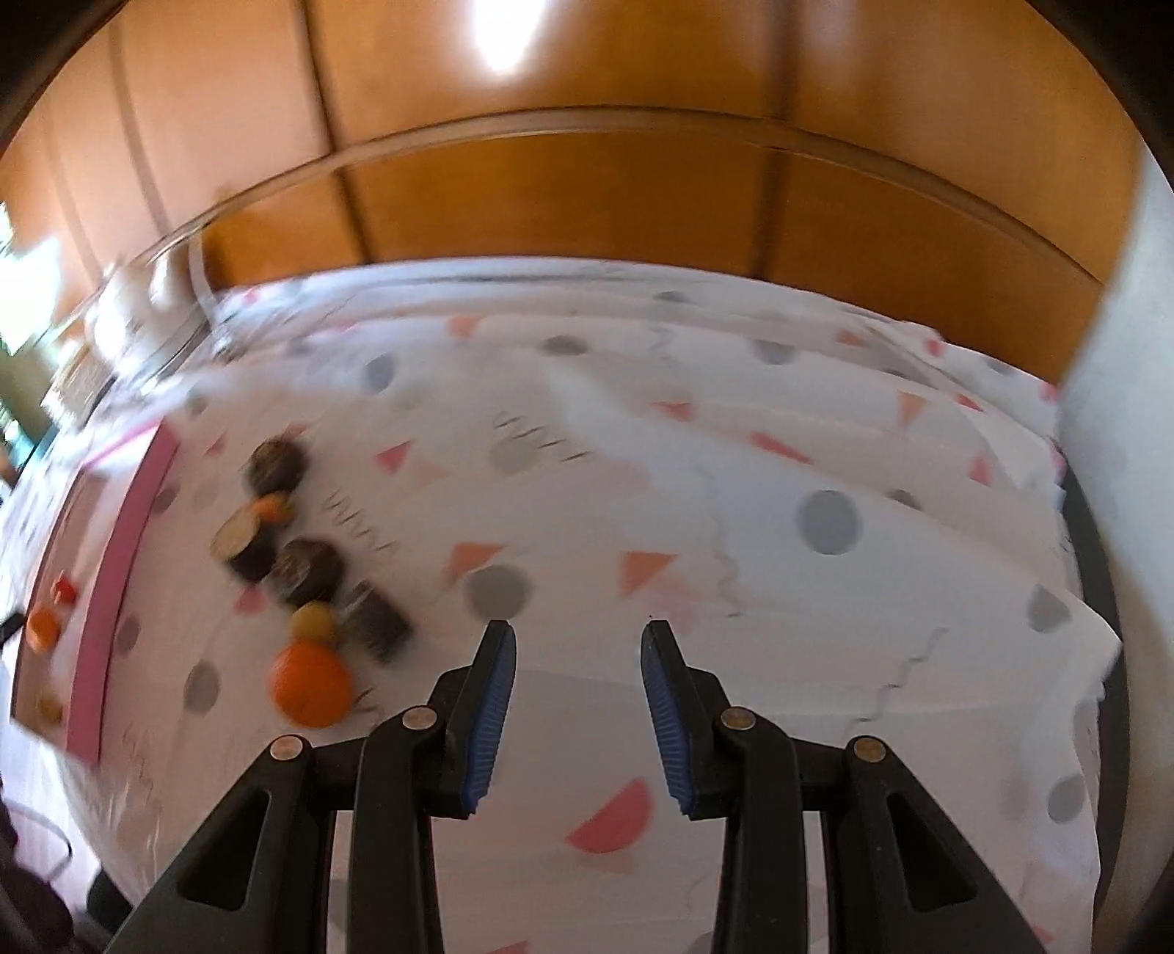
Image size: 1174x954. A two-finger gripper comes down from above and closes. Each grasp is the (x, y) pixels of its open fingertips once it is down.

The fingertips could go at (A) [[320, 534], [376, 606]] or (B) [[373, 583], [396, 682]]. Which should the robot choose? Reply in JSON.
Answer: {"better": "B", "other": "finger_hits_object"}

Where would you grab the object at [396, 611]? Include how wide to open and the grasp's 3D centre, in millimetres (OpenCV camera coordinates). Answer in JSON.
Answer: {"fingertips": [[390, 586], [396, 674]], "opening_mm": 45, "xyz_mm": [-87, 54, 194]}

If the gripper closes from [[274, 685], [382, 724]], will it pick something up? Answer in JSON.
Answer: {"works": true}

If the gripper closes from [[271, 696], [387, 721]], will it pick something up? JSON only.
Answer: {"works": true}

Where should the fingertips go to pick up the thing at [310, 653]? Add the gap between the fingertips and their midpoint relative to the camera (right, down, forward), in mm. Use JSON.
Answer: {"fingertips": [[312, 760], [339, 627]], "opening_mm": 68, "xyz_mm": [-118, 84, 175]}

